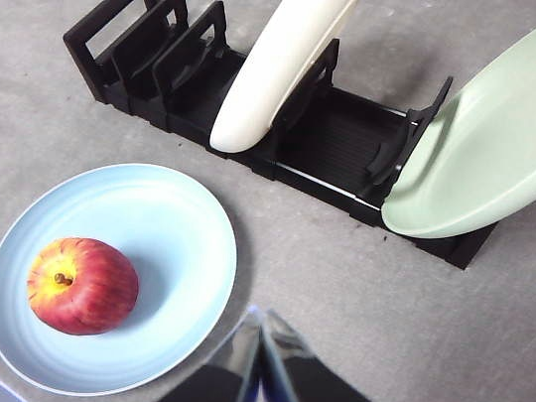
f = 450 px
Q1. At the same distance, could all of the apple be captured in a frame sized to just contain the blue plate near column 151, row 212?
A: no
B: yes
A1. B: yes

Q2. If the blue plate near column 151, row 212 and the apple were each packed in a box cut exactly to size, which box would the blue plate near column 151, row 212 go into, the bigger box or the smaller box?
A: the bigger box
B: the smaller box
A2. A: the bigger box

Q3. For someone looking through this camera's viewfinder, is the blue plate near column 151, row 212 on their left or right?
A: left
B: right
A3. A: left

